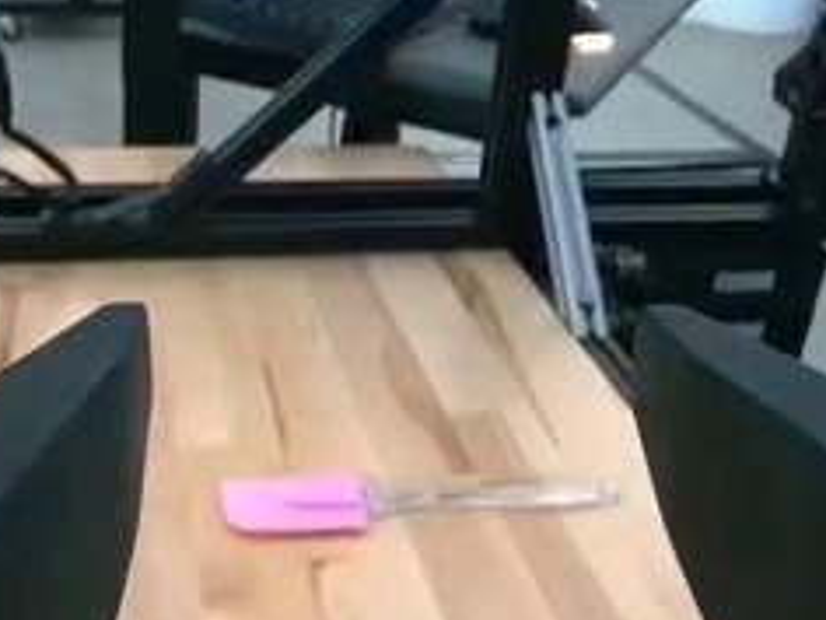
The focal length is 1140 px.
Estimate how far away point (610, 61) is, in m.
0.92
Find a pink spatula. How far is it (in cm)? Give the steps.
Location: (288, 506)
Opposite edges: (222, 504), (614, 504)
Apparent size = 614 − 222 = 392 px
Real size ≈ 17.3 cm
Depth = focal length × real size ÷ apparent size = 1140 × 17.3 ÷ 392 = 50.3 cm
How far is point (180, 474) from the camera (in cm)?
50.2
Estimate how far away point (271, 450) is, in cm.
52.2
